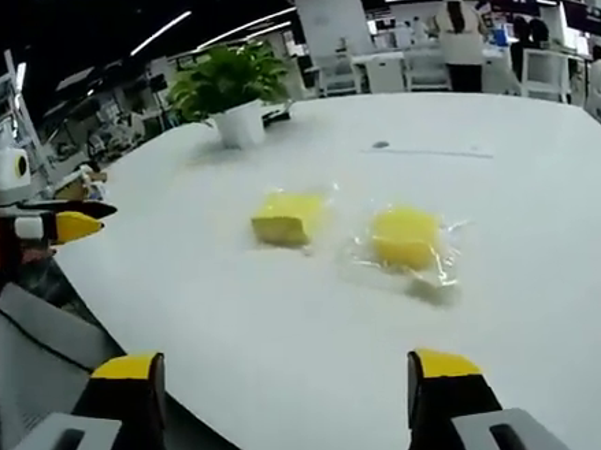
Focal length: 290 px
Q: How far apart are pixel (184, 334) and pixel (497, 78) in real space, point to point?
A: I get 332.0 centimetres.
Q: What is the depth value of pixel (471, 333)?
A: Maybe 22.0 centimetres.
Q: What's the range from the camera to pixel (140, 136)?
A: That's 467.4 centimetres.
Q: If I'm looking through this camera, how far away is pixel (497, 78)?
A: About 218.7 centimetres.
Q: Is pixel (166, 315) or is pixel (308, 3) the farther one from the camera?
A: Probably pixel (308, 3).
